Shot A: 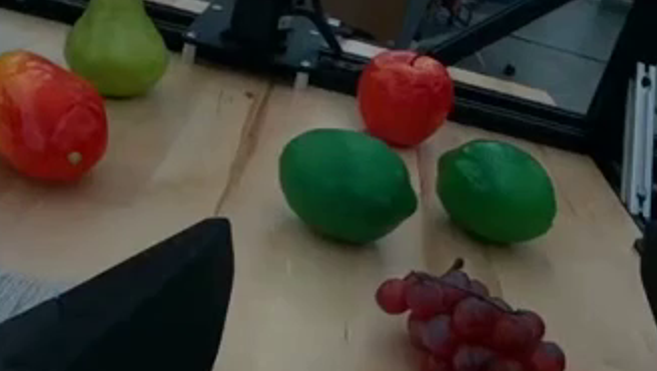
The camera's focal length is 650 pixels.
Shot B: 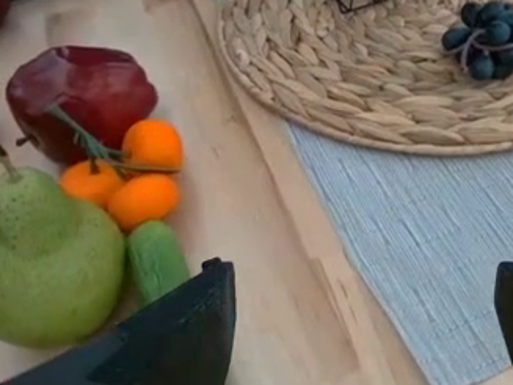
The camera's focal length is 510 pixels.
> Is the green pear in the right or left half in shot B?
Left.
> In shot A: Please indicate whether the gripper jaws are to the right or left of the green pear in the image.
Right.
